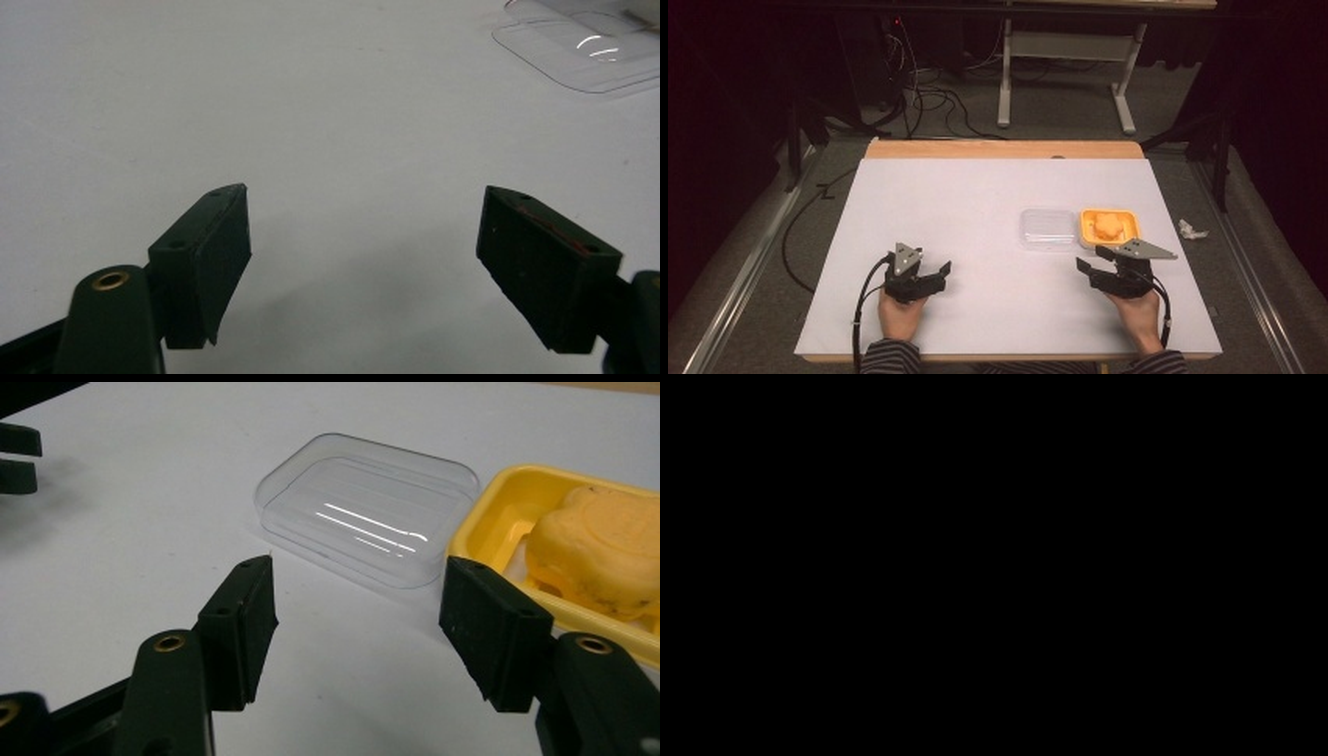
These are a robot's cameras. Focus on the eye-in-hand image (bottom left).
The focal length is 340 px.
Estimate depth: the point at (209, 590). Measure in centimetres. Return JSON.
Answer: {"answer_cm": 20.1}
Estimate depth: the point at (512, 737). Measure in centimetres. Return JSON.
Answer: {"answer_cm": 13.3}
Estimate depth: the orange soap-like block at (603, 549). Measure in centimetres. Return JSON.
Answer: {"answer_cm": 13.0}
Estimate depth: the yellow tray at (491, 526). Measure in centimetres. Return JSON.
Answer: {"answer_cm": 17.8}
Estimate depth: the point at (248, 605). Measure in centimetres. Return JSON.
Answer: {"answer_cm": 7.7}
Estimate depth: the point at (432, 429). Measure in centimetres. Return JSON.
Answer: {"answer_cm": 28.6}
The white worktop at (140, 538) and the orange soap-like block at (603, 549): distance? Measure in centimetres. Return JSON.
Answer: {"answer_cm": 26.4}
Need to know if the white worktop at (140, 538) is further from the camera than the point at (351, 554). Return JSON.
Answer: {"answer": true}
